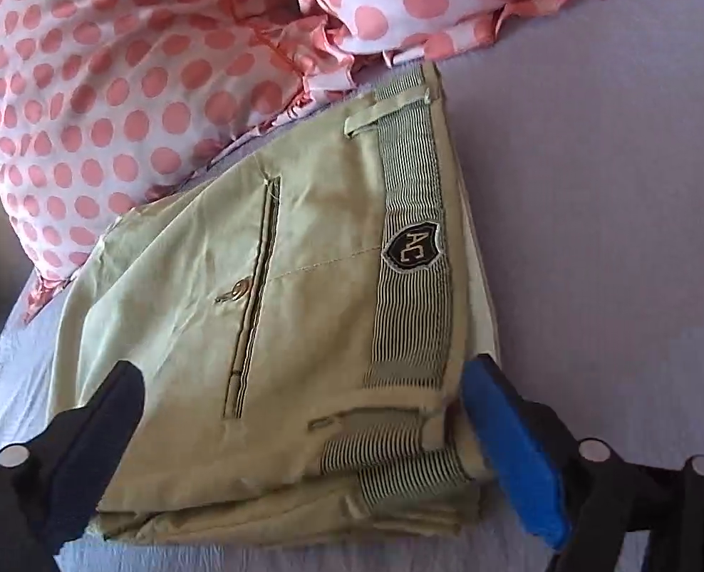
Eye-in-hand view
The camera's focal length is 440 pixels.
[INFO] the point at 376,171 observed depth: 0.201 meters.
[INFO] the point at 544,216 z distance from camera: 0.169 meters.
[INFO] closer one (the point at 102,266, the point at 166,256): The point at 166,256.
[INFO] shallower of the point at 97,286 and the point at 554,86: The point at 554,86.
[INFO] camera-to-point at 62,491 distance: 0.064 meters.
